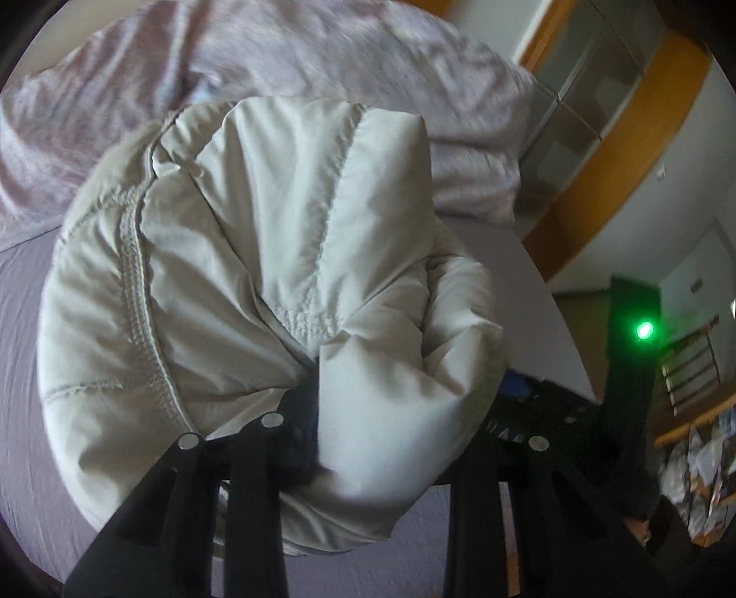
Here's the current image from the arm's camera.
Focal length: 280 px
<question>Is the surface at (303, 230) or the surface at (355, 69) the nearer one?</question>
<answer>The surface at (303, 230)</answer>
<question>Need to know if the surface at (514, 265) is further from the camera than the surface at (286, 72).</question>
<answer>Yep</answer>
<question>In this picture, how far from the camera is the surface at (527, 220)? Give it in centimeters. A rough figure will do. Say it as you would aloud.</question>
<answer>One hundred thirty-six centimetres</answer>
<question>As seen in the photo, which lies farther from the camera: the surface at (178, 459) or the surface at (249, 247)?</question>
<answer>The surface at (249, 247)</answer>
